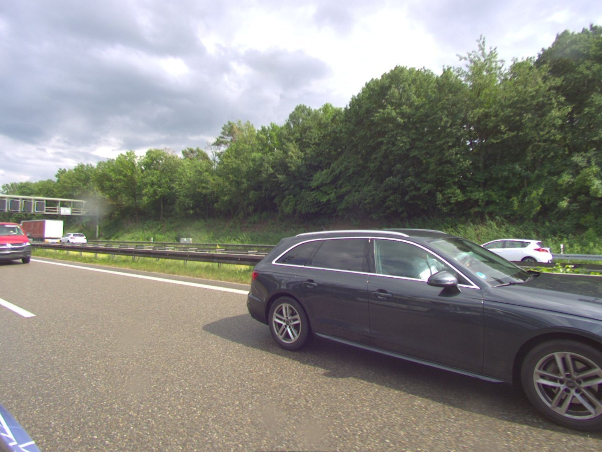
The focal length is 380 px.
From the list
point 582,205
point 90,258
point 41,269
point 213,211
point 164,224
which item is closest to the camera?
point 41,269

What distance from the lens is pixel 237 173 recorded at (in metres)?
54.2

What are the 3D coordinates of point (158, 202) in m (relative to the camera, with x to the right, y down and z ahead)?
(-27.97, -4.53, 73.29)

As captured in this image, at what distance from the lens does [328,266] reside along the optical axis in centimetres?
529

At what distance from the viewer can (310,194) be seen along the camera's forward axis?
4328 cm

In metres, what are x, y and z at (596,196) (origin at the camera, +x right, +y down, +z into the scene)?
(22.82, -2.22, 29.44)

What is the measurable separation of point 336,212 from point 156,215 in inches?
1920

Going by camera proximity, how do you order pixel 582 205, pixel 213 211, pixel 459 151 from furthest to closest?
pixel 213 211, pixel 459 151, pixel 582 205

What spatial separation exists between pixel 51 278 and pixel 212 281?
18.6 ft

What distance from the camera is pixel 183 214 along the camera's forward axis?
201ft

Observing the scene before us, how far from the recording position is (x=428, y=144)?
3541cm

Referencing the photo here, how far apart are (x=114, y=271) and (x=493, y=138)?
30.6 metres

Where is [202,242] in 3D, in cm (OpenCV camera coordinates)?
(-1367, 224, 5205)

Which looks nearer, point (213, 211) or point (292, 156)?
point (292, 156)

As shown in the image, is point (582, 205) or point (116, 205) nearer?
point (582, 205)

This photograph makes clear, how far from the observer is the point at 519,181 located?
31716 millimetres

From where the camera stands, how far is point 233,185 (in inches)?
2163

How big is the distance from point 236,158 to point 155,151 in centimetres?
2166

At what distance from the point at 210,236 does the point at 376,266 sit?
49.3 m

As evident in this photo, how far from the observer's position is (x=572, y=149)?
108 ft

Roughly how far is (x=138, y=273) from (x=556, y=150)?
1314 inches

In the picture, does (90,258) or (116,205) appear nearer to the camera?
(90,258)

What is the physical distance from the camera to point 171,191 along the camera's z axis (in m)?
70.1
